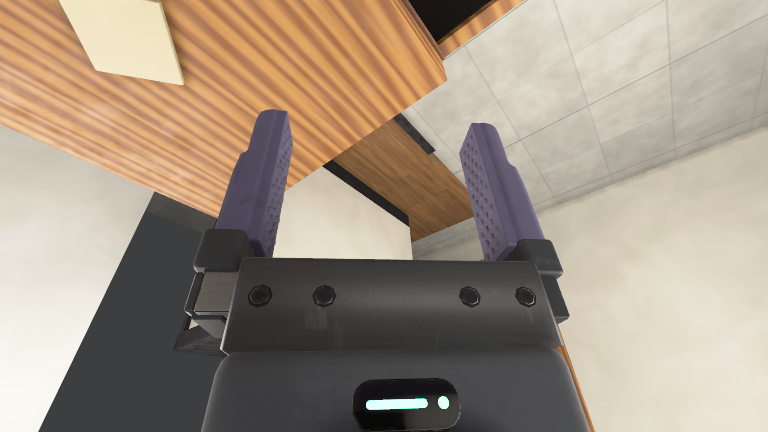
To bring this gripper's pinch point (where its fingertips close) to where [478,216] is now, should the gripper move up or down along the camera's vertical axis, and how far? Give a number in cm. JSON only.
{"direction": "down", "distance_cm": 3.3}

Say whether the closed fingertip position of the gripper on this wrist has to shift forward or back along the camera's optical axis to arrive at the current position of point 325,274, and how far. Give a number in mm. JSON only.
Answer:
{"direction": "back", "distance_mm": 57}

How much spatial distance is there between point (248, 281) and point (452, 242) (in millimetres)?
3188

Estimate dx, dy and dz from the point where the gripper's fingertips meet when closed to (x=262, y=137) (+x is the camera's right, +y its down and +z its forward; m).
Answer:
(-0.039, 0.007, -0.021)

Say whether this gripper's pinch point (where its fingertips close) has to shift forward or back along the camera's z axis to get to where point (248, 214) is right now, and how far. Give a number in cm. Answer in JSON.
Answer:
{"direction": "back", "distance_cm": 3.9}

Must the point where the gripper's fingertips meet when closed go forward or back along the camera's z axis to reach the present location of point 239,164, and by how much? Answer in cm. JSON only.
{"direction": "back", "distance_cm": 2.9}

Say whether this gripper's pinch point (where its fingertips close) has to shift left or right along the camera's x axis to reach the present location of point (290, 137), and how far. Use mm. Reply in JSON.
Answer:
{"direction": "left", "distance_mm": 34}

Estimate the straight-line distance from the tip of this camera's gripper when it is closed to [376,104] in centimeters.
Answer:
35.9

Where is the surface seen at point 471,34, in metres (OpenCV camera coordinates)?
(0.122, -0.254, 0.443)

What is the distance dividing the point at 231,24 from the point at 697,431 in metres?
2.663

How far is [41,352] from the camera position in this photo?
4.250ft

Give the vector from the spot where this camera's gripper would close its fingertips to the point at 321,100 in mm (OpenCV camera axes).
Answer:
(-88, -132, 326)

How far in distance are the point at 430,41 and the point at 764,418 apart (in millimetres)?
2494

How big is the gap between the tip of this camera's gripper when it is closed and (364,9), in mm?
307

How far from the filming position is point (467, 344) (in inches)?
2.51

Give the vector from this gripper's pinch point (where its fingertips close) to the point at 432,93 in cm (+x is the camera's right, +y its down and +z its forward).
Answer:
(27.3, -65.3, 164.9)

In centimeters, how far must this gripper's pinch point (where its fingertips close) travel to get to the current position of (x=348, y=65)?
33.1

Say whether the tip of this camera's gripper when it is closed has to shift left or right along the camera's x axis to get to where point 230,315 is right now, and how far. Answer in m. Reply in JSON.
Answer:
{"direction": "left", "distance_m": 0.029}

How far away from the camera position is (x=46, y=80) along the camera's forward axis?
0.412 m

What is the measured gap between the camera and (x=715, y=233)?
1.990 m
